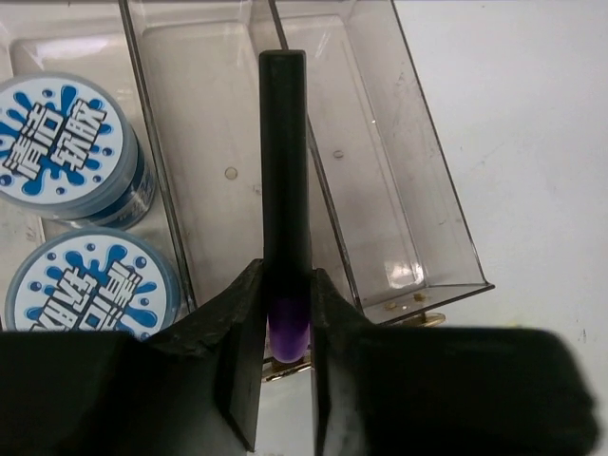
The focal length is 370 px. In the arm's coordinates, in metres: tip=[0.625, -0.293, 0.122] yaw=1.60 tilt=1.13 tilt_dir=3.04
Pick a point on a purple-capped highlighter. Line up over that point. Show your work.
Purple-capped highlighter: at (284, 161)
Spot straight below the gripper: (288, 273)
Gap right in the picture: about -0.010 m
Gap up in the picture: about 0.030 m
Picture right, in the arm's axes = (cos(yaw), sin(yaw)) = (cos(1.60), sin(1.60)) = (-0.029, 1.000)
Picture up, in the arm's axes = (-sin(yaw), cos(yaw)) = (-1.000, -0.029)
Move = gap right * picture right + gap up * picture up = -0.010 * (-0.029, 1.000) + 0.030 * (-1.000, -0.029) = (-0.030, -0.011) m
Goal = tip + move = (0.625, -0.293) + (-0.030, -0.011) = (0.595, -0.304) m
Length of the move = sqrt((-0.030)^2 + (-0.011)^2) = 0.032 m
Lined up before the move (within 0.02 m)? 0.032 >= 0.02, so no
